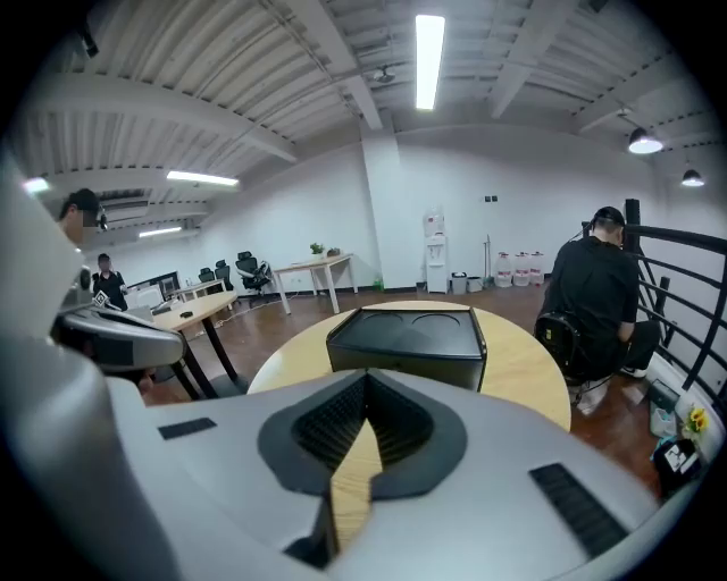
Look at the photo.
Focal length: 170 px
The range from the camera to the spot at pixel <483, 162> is 196.1 centimeters.
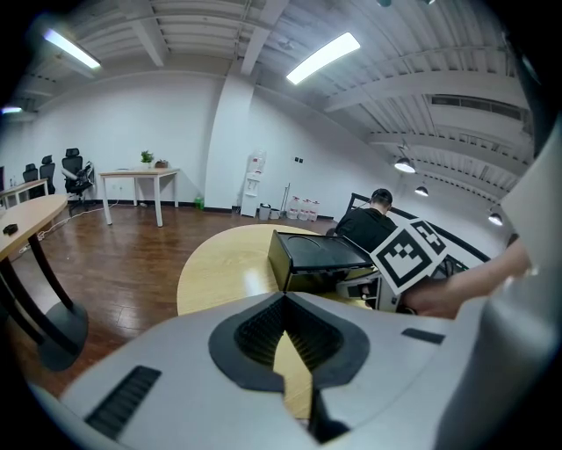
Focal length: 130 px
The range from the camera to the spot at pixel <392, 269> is 13.2 centimeters.
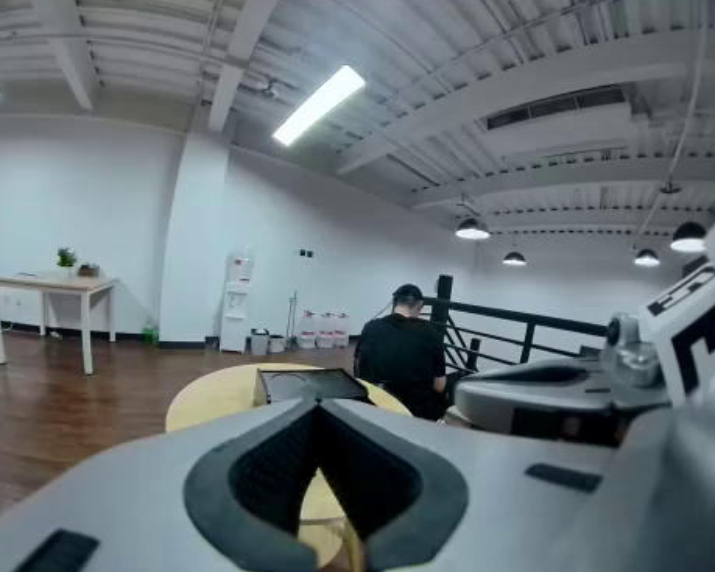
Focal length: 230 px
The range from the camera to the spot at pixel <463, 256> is 609.5 centimeters.
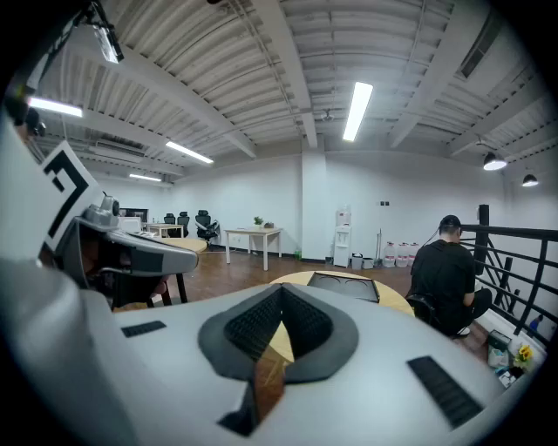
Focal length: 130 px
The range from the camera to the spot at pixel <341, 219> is 260.5 centimeters.
